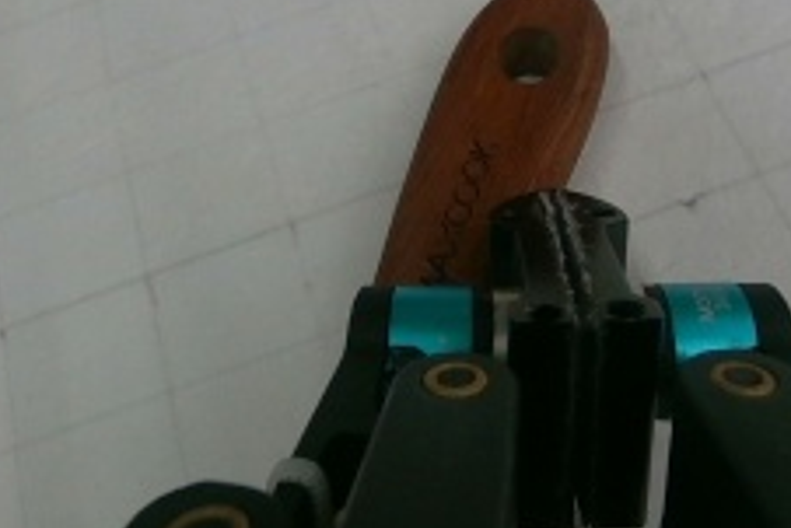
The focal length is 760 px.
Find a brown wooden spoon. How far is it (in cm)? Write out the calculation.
Position in the image: (512, 117)
Opposite edges: (427, 116), (571, 170)
Size in the image = sqrt((571 - 427)^2 + (170 - 116)^2) = 154 px
True size: about 2.0 cm
Distance = focal length * true size / size in the image = 760 * 2.0 / 154 = 9.9 cm
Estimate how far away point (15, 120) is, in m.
0.134
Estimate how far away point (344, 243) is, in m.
0.119
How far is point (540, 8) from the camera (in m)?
0.103
